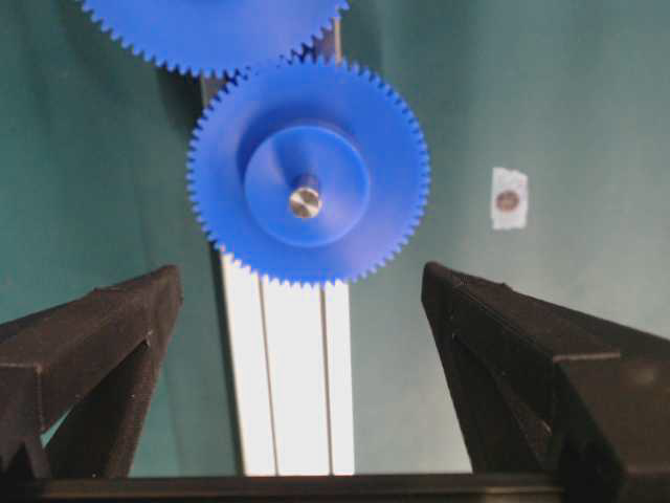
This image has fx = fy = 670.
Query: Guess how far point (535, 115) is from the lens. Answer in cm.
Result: About 32.0 centimeters
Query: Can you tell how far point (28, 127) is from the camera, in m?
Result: About 0.325 meters
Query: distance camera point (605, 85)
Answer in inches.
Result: About 12.4 inches
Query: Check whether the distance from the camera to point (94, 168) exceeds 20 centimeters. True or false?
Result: True
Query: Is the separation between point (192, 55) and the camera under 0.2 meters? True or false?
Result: False
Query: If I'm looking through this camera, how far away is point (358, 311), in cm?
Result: About 36.4 centimeters
